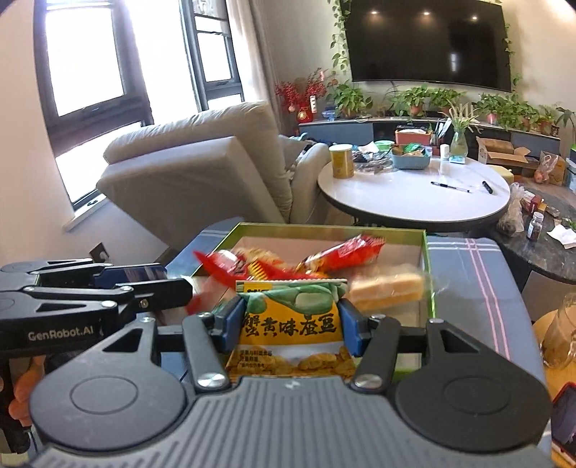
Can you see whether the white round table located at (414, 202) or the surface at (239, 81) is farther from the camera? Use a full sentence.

Of the pair the white round table located at (414, 202) and the surface at (239, 81), the one farther out is the surface at (239, 81).

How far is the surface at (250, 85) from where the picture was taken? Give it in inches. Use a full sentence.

Along the camera's viewing axis, the surface at (250, 85) is 81.1 inches out.

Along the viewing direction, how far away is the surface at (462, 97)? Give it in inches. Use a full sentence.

Judging by eye, the surface at (462, 97) is 70.9 inches from the camera.

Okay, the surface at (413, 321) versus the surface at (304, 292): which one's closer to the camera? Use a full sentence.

Between the surface at (304, 292) and the surface at (413, 321), the nearer to the camera turns out to be the surface at (304, 292).

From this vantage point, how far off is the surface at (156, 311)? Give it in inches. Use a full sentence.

Looking through the camera, the surface at (156, 311) is about 4.9 inches away.

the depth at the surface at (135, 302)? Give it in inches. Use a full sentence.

The depth of the surface at (135, 302) is 4.3 inches.

